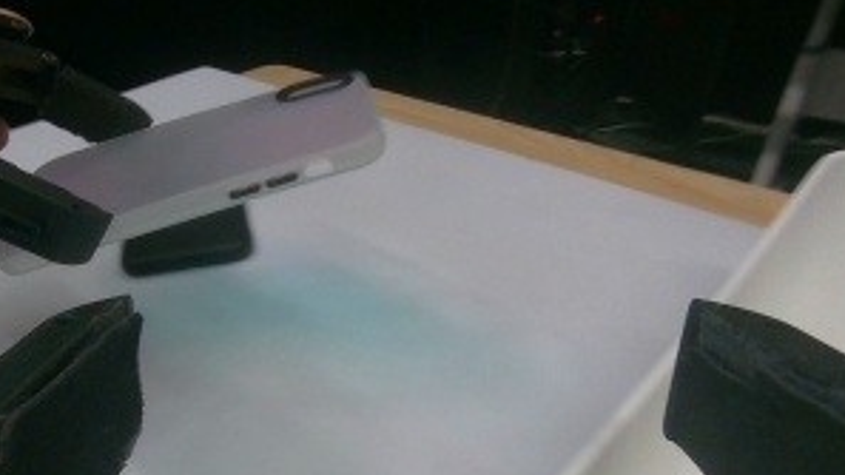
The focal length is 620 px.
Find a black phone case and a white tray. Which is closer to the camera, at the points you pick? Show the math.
Black phone case: at (183, 240), depth ≈ 36.9 cm
White tray: at (820, 240), depth ≈ 24.1 cm
Comparison: 24.1 < 36.9
Closer: white tray
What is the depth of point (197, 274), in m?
0.358
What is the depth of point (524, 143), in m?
0.521
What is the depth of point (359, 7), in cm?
149.7
